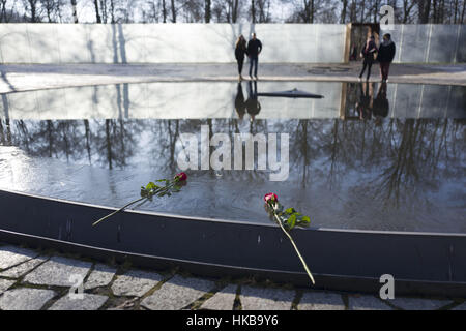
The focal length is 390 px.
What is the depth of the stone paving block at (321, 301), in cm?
254.9
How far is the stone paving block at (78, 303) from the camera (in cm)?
254.5
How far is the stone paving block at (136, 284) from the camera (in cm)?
276.4
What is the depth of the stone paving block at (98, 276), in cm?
283.6
